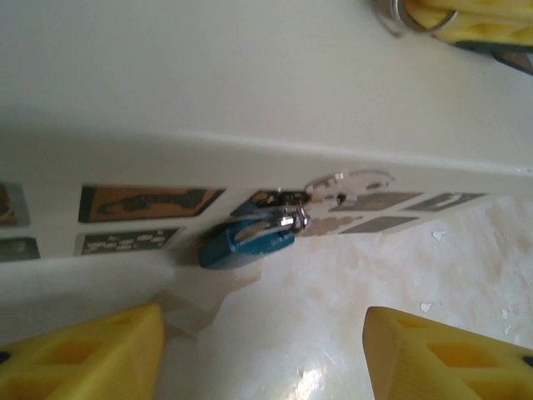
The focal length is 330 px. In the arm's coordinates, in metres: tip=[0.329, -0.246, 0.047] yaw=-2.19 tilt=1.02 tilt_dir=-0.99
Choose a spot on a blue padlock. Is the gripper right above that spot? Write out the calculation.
Blue padlock: pixel (244, 242)
Where the gripper would land: (218, 331)
Gap right in the image ≈ -0.009 m (measured in the arm's xy plane; from this camera angle, the point appears right of the landing spot)
Gap up in the image ≈ 0.021 m
Image right, in the arm's axes = (cos(yaw), sin(yaw)) = (cos(-2.19), sin(-2.19)) = (-0.580, -0.814)
Image up, in the arm's axes = (-sin(yaw), cos(yaw)) = (0.814, -0.580)
Move = gap right × image right + gap up × image up = -0.009 × (-0.580, -0.814) + 0.021 × (0.814, -0.580) = (0.022, -0.005) m
Target = tip + move = (0.329, -0.246) + (0.022, -0.005) = (0.351, -0.251) m
Distance to move = √(0.022² + (-0.005)²) = 0.023 m
Lined up (within 0.02 m)? 0.023 ≥ 0.02, so no
